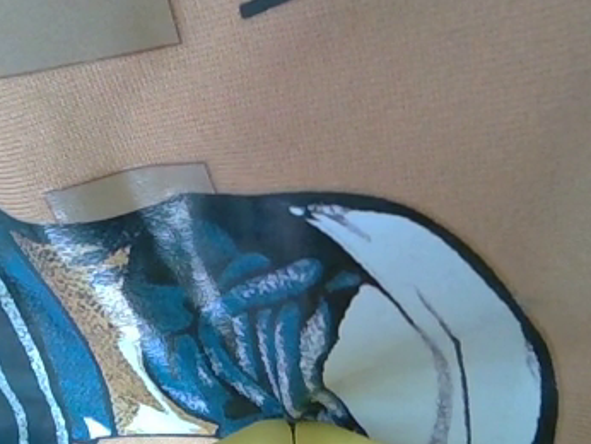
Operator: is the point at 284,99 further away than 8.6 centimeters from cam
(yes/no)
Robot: No.
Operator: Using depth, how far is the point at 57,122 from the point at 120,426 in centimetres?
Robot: 5 centimeters.
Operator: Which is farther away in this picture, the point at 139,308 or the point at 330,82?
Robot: The point at 139,308.
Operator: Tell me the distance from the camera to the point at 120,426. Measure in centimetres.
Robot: 10 centimeters.
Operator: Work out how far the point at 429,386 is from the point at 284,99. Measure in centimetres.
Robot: 4 centimeters.
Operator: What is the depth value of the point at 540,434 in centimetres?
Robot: 8 centimeters.
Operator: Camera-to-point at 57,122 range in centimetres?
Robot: 8 centimeters.
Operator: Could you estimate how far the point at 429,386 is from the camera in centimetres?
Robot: 8 centimeters.
